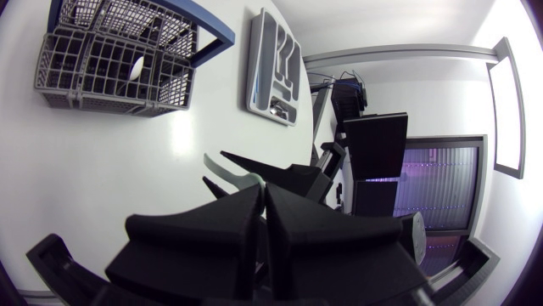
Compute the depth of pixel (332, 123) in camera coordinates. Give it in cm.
Close to 132.4 cm.
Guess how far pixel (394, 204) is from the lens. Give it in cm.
About 138.1 cm from the camera.
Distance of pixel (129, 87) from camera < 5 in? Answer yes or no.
No.
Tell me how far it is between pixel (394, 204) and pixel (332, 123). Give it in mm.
Approximately 988 mm.
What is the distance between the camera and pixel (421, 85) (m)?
About 1.539 m from the camera.
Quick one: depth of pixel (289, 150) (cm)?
Depth: 75.5 cm.
